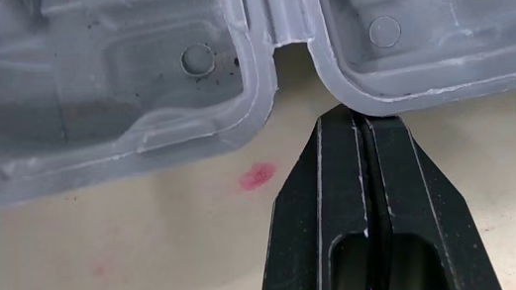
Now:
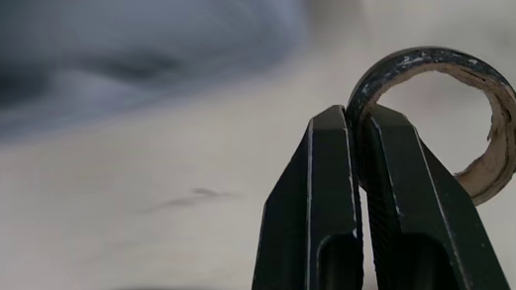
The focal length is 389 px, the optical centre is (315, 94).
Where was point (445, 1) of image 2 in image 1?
out of view
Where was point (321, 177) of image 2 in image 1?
on the gripper
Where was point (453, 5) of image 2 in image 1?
out of view
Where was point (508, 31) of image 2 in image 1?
out of view
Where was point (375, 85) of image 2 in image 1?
moved
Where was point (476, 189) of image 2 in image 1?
on the gripper
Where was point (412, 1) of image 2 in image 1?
out of view
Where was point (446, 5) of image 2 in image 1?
out of view
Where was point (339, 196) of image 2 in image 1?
on the gripper
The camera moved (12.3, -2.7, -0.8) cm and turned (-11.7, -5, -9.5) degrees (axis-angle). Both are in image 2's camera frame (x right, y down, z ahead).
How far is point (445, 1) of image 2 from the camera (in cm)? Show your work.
In image 1: out of view, so can't triangulate
Depth ≈ 10.7 cm
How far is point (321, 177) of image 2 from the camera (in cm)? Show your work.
In image 1: it moves with the camera, so can't triangulate
Depth ≈ 6.6 cm
